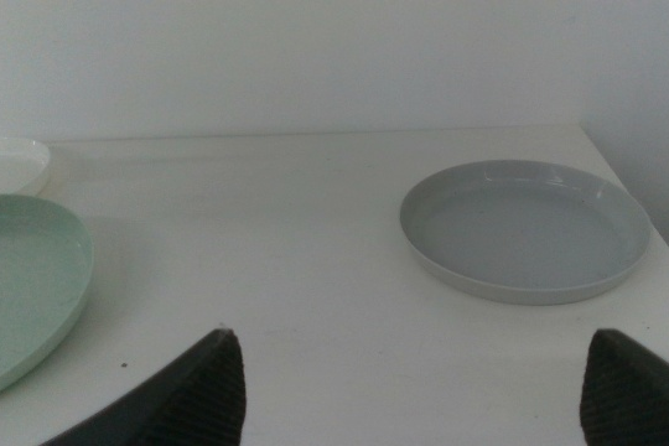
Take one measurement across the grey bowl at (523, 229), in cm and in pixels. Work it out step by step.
True size ≈ 17.8 cm
Edges: (401, 215), (646, 250)
Size in the image = √((646 - 401)² + (250 - 215)²) = 247 px
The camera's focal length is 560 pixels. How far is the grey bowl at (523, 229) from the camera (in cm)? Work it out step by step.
Depth = focal length · true size / size in the image = 560 · 17.8 / 247 = 40.4 cm
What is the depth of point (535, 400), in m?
0.305
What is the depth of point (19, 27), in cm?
56.8
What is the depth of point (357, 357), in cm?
33.6
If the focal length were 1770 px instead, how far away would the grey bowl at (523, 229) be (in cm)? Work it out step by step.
Depth = focal length · true size / size in the image = 1770 · 17.8 / 247 = 127.6 cm
